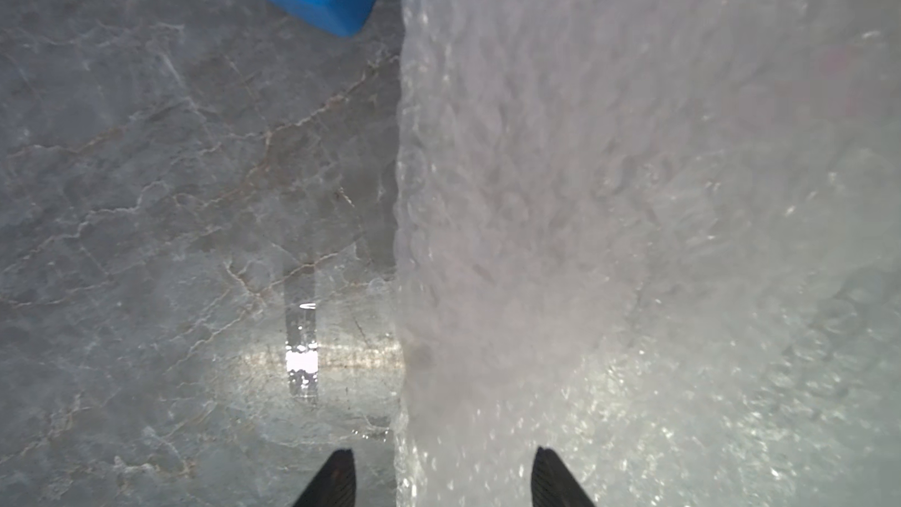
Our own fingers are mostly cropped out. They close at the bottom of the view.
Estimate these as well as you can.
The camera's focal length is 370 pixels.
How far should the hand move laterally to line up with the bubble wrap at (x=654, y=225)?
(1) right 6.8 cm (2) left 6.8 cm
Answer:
(1) right 6.8 cm
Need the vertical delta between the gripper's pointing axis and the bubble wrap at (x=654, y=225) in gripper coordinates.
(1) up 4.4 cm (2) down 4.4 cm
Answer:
(1) up 4.4 cm
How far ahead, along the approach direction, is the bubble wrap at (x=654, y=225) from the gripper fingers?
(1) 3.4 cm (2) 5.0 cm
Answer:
(2) 5.0 cm
